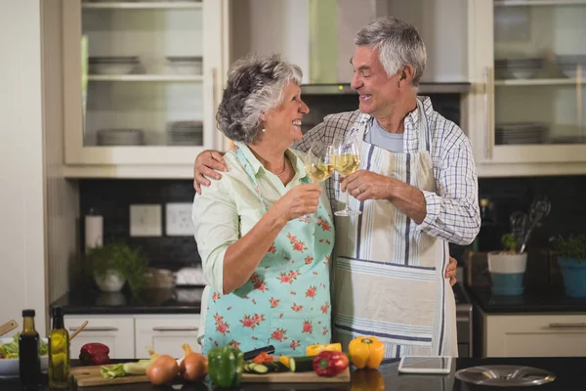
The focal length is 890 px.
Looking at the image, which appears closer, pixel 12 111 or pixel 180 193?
pixel 12 111

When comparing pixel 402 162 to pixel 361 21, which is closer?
pixel 402 162

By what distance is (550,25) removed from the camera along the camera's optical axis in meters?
3.99

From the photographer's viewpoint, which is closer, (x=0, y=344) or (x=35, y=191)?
(x=0, y=344)

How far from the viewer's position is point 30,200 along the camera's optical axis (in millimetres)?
3623

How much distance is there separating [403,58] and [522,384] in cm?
101

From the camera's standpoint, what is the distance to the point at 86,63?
3967 mm

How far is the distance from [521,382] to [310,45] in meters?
2.25

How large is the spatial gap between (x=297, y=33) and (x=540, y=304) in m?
1.65

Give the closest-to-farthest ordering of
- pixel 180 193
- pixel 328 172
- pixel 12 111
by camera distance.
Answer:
pixel 328 172 → pixel 12 111 → pixel 180 193

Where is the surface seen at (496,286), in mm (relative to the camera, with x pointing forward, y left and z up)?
(3943, -907, -407)

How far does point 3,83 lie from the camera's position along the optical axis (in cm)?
360

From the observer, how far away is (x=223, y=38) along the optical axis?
3.91 metres

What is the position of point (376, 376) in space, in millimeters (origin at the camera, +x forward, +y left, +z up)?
(2170, -205, -444)

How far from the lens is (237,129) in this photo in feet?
8.25

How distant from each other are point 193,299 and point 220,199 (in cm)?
156

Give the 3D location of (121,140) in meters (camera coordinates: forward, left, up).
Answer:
(3.99, 0.77, 0.25)

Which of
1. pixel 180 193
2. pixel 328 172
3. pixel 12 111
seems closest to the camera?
pixel 328 172

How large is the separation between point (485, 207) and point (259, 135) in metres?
2.01

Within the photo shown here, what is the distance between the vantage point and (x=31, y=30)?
11.8 feet

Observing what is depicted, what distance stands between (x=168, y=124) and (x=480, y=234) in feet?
5.10

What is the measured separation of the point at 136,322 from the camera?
371cm

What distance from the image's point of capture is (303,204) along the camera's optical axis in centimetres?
221
